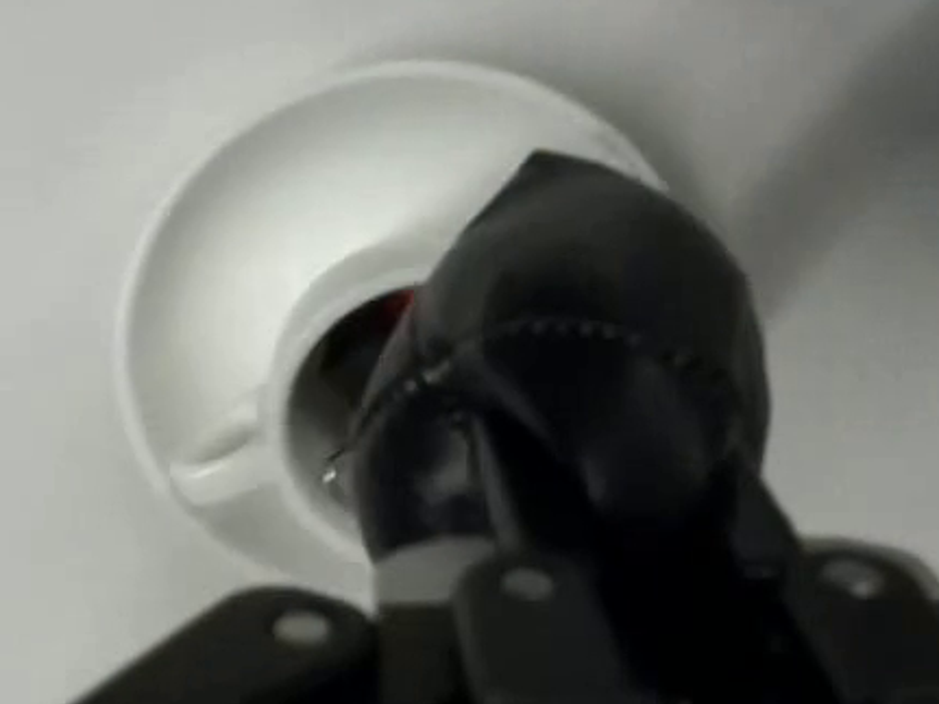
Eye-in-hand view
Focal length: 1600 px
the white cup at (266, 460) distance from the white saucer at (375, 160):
63 millimetres
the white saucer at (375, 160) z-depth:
312 millimetres
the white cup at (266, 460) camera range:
299 millimetres
